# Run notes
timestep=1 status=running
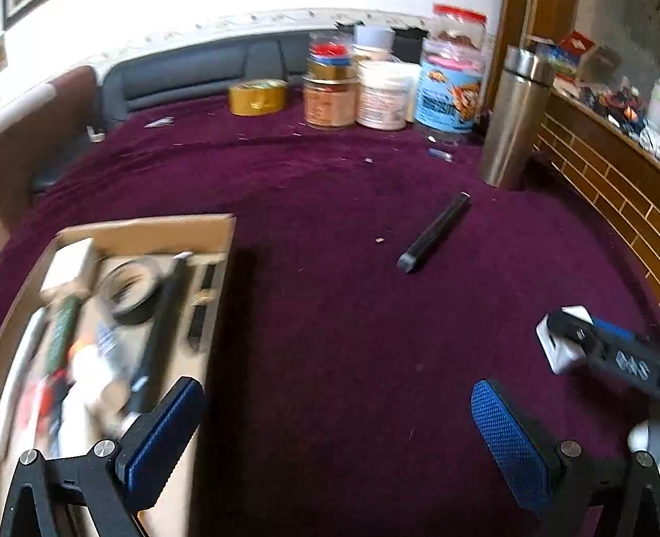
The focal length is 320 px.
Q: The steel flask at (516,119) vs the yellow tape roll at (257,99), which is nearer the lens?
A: The steel flask.
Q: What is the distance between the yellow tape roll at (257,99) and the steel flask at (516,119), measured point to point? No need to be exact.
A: 42 centimeters.
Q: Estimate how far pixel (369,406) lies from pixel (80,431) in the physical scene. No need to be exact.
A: 18 centimeters.
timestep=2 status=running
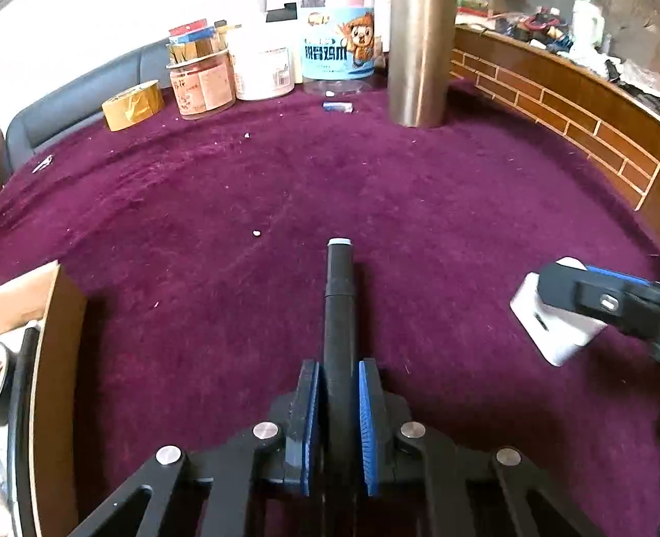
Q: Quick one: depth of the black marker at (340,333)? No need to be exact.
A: 12 centimeters.
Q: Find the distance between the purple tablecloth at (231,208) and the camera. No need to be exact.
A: 22 centimeters.
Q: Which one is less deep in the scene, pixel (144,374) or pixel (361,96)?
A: Pixel (144,374).
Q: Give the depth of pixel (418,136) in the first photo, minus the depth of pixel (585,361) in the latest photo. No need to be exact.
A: 33 centimeters.
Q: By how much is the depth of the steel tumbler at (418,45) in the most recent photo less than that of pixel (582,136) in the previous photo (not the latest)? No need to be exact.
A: 50 centimeters.
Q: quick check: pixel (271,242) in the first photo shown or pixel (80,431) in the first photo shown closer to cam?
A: Pixel (80,431) in the first photo shown.
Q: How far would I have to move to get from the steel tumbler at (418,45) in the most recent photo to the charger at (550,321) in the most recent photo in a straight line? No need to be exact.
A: 27 centimeters.
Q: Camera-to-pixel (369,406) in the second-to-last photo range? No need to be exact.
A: 18 centimeters.
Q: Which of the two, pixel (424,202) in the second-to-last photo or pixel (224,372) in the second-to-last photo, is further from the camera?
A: Pixel (424,202) in the second-to-last photo.
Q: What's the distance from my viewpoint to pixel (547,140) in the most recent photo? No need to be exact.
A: 27 centimeters.
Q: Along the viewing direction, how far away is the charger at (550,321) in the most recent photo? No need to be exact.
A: 13 centimeters.
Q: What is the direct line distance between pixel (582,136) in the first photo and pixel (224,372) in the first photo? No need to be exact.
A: 119 centimeters.
